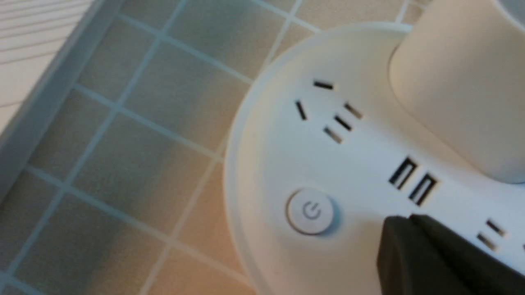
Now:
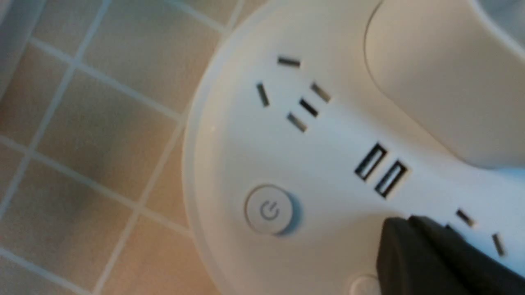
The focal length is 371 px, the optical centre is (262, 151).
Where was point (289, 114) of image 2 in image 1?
[326, 128]
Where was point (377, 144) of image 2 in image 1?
[407, 158]
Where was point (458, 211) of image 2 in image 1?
[488, 221]
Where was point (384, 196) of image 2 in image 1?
[418, 204]
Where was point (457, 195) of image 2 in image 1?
[486, 206]
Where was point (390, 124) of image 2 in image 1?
[416, 140]
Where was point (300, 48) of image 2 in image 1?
[332, 75]
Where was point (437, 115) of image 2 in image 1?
[459, 124]
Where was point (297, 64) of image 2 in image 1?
[331, 87]
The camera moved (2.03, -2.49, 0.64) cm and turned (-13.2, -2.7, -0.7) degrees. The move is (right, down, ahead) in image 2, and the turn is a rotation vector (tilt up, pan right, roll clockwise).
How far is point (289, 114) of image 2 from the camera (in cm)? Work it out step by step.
Match in image 1: (326, 128)
Lens distortion: small
With the camera's turn undone = (326, 128) rotated by (13.2, 2.7, 0.7) degrees = (348, 40)
Disparity in y = 40 - 114 = -74 px
Pixels from centre = 40 - 151 = -111 px
Depth = (focal length × move down - pixels from centre × move ahead) / disparity = (371 × (-2.49) - (-111) × 0.64) / (-74) = (-923.79 - (-71.04)) / (-74) = -852.75 / (-74) = 11.5 cm
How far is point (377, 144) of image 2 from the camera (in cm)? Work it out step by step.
Match in image 1: (407, 158)
Lens distortion: small
With the camera's turn undone = (407, 158) rotated by (13.2, 2.7, 0.7) degrees = (432, 73)
Disparity in y = 73 - 144 = -71 px
Pixels from centre = 73 - 151 = -78 px
Depth = (focal length × move down - pixels from centre × move ahead) / disparity = (371 × (-2.49) - (-78) × 0.64) / (-71) = (-923.79 - (-49.92)) / (-71) = -873.87 / (-71) = 12.3 cm
